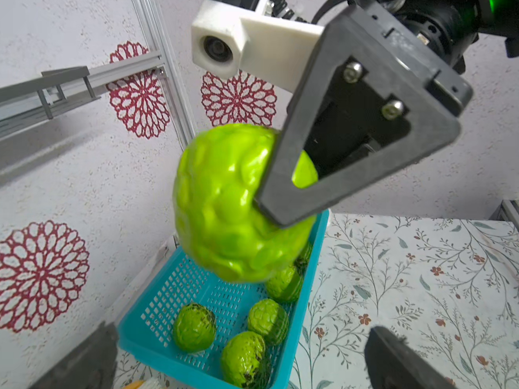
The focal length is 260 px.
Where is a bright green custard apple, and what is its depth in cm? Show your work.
Position in the image: (233, 202)
Edges: (204, 132), (269, 279)
Apparent size = √((269 − 204)² + (279 − 132)²) = 161 px
Real size ≈ 6.4 cm
Distance from the camera = focal length × real size ÷ apparent size = 260 × 6.4 ÷ 161 = 10.3 cm
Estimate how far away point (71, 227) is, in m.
0.484
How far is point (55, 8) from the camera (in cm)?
45.4
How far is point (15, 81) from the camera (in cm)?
40.4
